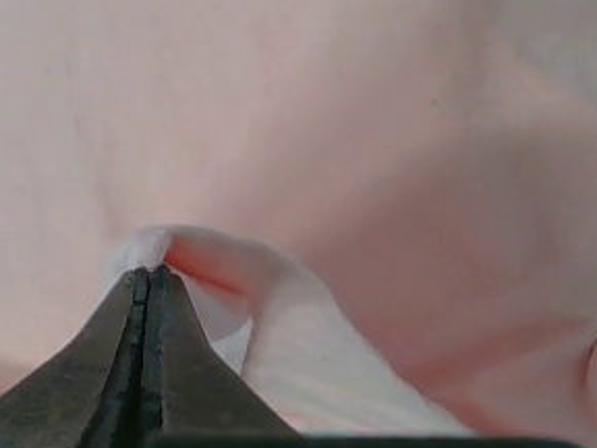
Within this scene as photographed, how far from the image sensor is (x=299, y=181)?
0.293 metres

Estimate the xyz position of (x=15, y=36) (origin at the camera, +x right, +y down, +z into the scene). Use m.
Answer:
(-0.112, -0.075, 0.309)

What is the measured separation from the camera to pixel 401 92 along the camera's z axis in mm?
275

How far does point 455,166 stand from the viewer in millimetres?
277

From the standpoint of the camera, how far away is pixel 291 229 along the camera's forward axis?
0.299 metres

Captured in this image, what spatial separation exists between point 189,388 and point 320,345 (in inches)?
8.00

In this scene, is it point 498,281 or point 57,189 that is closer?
point 498,281

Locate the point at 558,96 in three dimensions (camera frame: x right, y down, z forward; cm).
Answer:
(7.9, -3.9, 26.2)

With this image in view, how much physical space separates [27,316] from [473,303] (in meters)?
0.186

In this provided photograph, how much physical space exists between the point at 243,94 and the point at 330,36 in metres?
0.037

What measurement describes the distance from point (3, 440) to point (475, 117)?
22.1 cm

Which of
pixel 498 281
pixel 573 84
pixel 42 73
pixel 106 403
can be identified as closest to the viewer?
pixel 106 403

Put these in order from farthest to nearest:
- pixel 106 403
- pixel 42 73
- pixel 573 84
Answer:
1. pixel 42 73
2. pixel 573 84
3. pixel 106 403

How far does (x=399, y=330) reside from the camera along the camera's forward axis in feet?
0.978

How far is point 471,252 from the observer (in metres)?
0.283

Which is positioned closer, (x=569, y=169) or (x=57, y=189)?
(x=569, y=169)

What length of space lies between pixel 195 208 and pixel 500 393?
125 mm

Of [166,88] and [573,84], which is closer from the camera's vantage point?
[573,84]

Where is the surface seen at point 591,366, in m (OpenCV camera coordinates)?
(0.094, 0.046, 0.282)

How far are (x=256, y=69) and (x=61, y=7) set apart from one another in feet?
0.269

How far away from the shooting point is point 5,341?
0.353 meters

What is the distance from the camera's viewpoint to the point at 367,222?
0.290 metres

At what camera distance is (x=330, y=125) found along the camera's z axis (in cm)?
28.4
